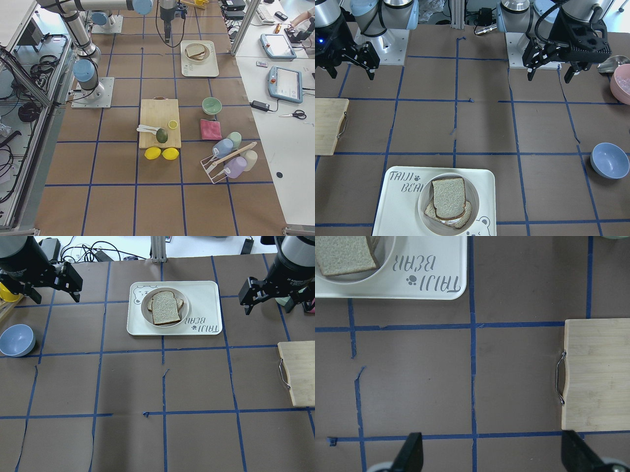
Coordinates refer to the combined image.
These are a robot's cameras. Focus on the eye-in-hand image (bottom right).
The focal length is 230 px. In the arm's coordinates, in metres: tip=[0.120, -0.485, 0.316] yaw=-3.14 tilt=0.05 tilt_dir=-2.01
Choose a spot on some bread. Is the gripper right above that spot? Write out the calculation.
Bread: pixel (342, 255)
Going straight down, the gripper lands at: (476, 371)
Offset right in the picture ≈ -0.241 m
Offset up in the picture ≈ 0.223 m
Picture right, in the arm's axes = (cos(yaw), sin(yaw)) = (cos(-3.14), sin(-3.14)) = (-1.000, -0.002)
Picture up, in the arm's axes = (-sin(yaw), cos(yaw)) = (0.002, -1.000)
Move = offset right × picture right + offset up × picture up = -0.241 × (-1.000, -0.002) + 0.223 × (0.002, -1.000) = (0.241, -0.223) m
New position = tip + move = (0.120, -0.485) + (0.241, -0.223) = (0.361, -0.708) m
Length of the move = √(0.241² + (-0.223)²) = 0.328 m
Lined up (within 0.02 m)? 0.328 ≥ 0.02, so no
